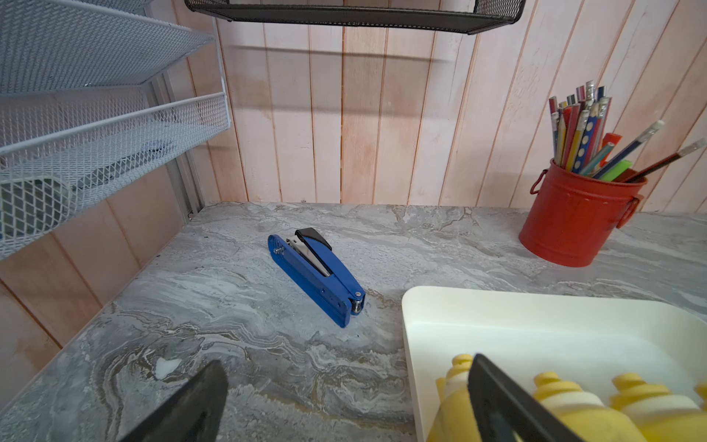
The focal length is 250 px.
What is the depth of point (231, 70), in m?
0.402
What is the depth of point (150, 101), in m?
0.377
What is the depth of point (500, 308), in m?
0.244
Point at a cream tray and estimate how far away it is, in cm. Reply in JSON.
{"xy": [498, 317], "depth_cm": 24.8}
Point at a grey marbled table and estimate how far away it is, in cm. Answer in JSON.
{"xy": [229, 313], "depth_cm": 26.3}
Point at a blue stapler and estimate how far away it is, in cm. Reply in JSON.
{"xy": [316, 280], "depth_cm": 26.3}
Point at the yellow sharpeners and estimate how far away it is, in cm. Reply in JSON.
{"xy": [554, 382], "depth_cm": 14.2}
